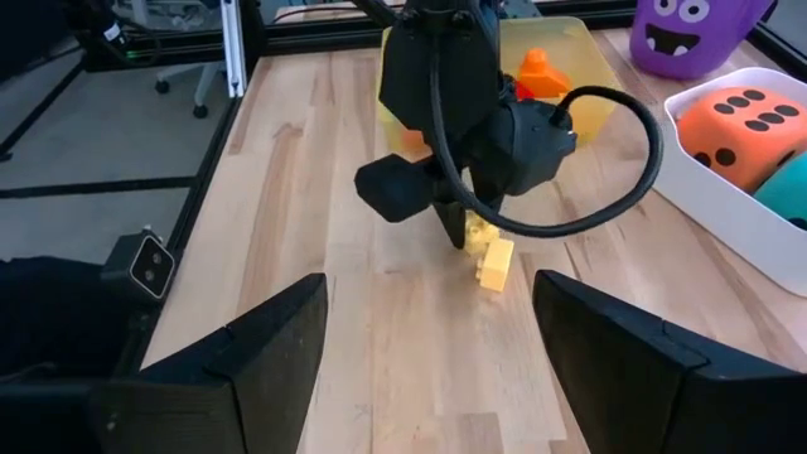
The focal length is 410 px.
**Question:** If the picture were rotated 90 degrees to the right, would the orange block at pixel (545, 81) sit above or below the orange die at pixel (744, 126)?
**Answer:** above

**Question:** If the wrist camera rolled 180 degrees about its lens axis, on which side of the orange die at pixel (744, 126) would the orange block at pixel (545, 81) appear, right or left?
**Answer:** right

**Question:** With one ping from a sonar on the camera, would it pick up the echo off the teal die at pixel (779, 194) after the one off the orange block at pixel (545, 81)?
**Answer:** no

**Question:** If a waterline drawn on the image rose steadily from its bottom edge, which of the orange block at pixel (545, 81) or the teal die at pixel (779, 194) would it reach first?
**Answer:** the teal die

